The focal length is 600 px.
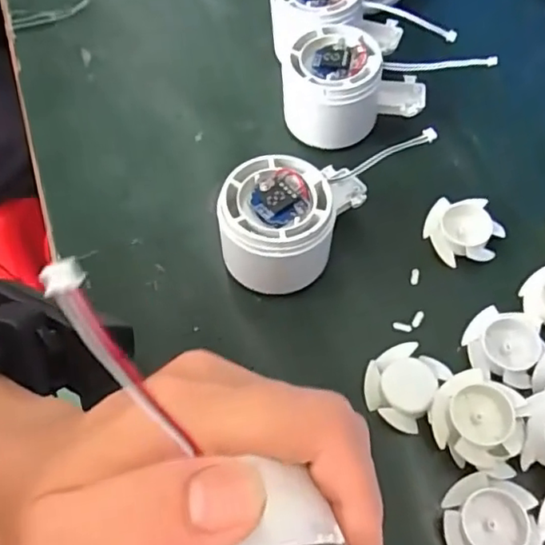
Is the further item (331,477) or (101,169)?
(101,169)

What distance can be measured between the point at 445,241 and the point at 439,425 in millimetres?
105

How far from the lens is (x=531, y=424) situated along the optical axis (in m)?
0.267

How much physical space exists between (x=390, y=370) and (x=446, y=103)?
0.184 m

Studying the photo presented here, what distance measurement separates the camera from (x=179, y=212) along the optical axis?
34.9cm

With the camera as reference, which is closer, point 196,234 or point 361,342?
point 361,342

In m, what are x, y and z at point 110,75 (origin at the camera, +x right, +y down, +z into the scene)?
(-0.111, -0.135, 0.407)

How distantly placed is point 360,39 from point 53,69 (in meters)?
0.217

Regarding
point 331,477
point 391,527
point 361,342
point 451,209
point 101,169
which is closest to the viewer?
point 331,477

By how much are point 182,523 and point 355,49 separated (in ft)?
0.982

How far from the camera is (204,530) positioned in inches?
4.85

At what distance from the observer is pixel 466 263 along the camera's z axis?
33.2 centimetres

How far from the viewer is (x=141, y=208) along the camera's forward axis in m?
0.357

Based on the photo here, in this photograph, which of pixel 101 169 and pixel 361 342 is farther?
pixel 101 169

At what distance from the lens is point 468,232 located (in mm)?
335

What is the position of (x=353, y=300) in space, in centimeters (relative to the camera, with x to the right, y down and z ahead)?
(4.4, 1.5, 32.0)

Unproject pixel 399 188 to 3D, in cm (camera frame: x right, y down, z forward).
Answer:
(7.7, -5.1, 36.0)

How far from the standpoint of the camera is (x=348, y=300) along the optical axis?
1.051ft

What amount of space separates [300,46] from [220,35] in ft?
0.341

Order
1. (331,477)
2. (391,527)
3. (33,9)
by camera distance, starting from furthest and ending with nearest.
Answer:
(33,9) > (391,527) > (331,477)

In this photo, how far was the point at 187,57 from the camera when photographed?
420 millimetres

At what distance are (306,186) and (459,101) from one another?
141mm

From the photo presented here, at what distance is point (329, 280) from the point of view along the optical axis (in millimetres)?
324
